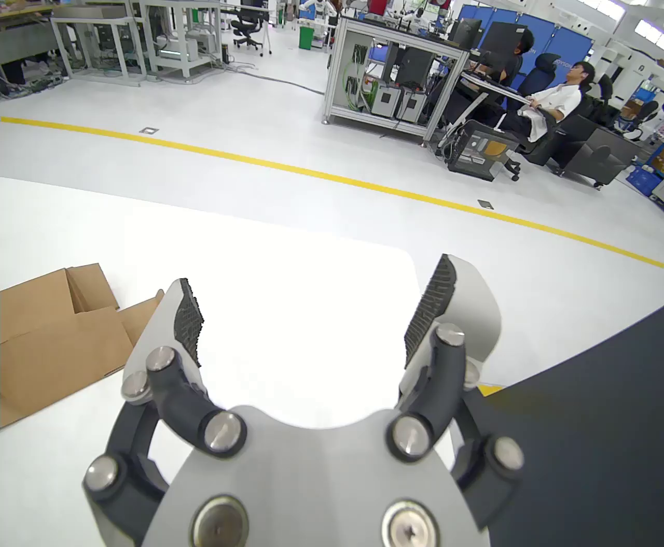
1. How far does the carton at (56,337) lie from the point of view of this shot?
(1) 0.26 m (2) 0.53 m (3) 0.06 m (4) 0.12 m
1
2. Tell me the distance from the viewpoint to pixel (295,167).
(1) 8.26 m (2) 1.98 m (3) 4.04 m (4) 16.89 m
2
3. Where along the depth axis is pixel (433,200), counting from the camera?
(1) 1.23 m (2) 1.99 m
2
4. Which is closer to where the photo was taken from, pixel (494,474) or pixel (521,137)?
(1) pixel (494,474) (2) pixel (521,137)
1
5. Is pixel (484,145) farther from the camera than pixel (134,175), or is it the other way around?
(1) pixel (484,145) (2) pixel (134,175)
1
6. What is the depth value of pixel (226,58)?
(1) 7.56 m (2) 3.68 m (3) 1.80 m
2
